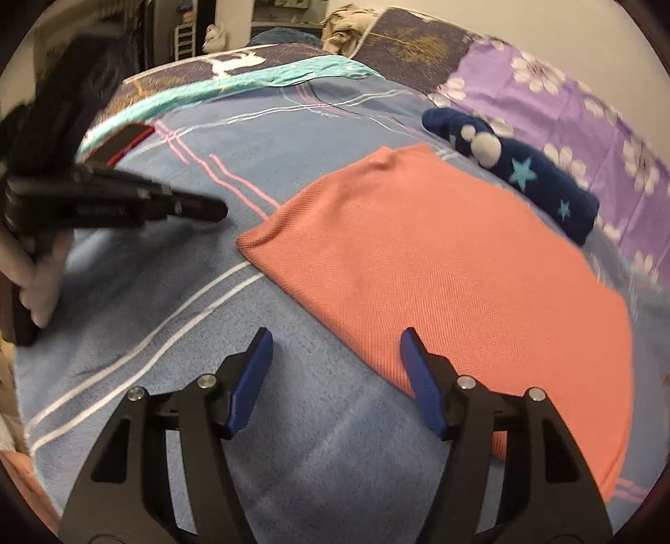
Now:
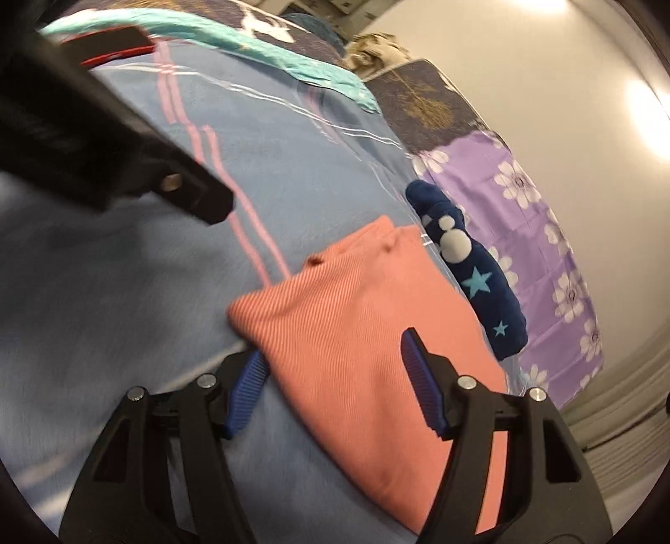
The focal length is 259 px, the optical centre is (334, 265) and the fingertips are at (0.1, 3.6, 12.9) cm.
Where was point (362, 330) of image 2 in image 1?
[355, 227]
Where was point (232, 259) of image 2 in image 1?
[241, 216]
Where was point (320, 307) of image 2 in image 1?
[304, 220]
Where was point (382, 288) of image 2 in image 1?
[376, 194]
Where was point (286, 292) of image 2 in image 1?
[274, 219]
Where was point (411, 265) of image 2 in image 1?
[421, 174]
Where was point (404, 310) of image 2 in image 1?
[414, 207]
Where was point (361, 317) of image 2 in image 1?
[349, 218]
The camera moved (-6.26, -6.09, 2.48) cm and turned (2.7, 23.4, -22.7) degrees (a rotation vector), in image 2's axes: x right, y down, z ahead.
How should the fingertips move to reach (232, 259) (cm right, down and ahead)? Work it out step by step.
Match in image 1: (241, 216)
Lens distortion: too large to triangulate
Depth ≈ 11.2 cm
Right of the camera ≈ -4.7 cm
Down from the camera ≈ -0.3 cm
From the fingertips = (right, down, depth) - fingertips = (-4.7, -0.3, 11.2) - (0.1, 3.6, 12.9) = (-4.8, -3.9, -1.7) cm
Between the fingers? no
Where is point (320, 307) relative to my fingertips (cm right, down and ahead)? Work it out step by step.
Match in image 1: (304, 220)
Lens distortion: small
With the camera's turn undone = (304, 220) rotated by (-2.7, -23.4, 22.7) degrees = (210, 196)
Disparity in y = 196 - 307 = -111 px
Pixels from centre = 196 - 265 = -69 px
Depth = (focal length * move down - pixels from centre * move ahead) / disparity = (259 * (-6.09) - (-69) * 2.48) / (-111) = (-1577.31 - (-171.12)) / (-111) = -1406.19 / (-111) = 12.7 cm
Right of the camera = (x - centre x) * depth / focal length = (320 - 334) * 12.7 / 259 = -0.7 cm
Down from the camera = (y - centre y) * depth / focal length = (307 - 265) * 12.7 / 259 = 2.1 cm
From the fingertips = (right, down, depth) - fingertips = (-0.7, 2.1, 12.7) - (0.1, 3.6, 12.9) = (-0.8, -1.5, -0.2) cm
Between the fingers? maybe
